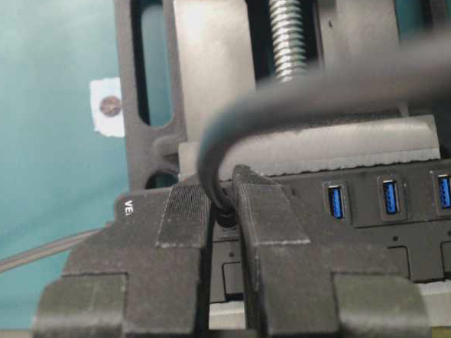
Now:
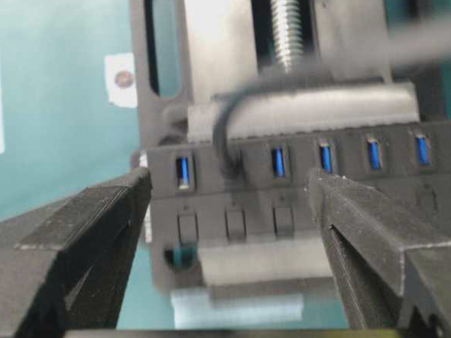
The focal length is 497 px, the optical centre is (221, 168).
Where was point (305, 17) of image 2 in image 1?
[309, 40]
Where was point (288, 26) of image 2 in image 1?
[291, 50]
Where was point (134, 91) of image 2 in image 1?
[121, 120]
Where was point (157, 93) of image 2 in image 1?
[147, 122]
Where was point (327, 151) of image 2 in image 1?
[337, 194]
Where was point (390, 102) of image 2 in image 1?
[408, 137]
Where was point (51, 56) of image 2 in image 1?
[31, 81]
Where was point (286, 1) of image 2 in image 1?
[288, 22]
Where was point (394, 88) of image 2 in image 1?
[411, 121]
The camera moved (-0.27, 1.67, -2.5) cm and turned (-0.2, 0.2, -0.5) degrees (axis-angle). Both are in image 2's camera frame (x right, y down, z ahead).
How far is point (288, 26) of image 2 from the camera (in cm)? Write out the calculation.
Match in image 1: (291, 50)
Lens distortion: small
With the camera's turn undone = (291, 50) rotated by (0.2, -0.2, 0.5) degrees = (290, 49)
Parallax in y = 49 - 26 = 23 px
Pixels from centre = 49 - 168 = -119 px
Depth = (focal length * move down - pixels from centre * move ahead) / parallax = (497 * 1.67 - (-119) * (-2.5)) / 23 = (829.99 - 297.5) / 23 = 532.49 / 23 = 23.2 cm
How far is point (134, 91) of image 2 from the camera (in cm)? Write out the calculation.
Match in image 1: (121, 120)
Lens distortion: small
With the camera's turn undone = (121, 120) rotated by (0.2, -0.2, 0.5) degrees = (120, 117)
Parallax in y = 117 - 91 = 26 px
Pixels from centre = 117 - 168 = -51 px
Depth = (focal length * move down - pixels from centre * move ahead) / parallax = (497 * 1.67 - (-51) * (-2.5)) / 26 = (829.99 - 127.5) / 26 = 702.49 / 26 = 27.0 cm
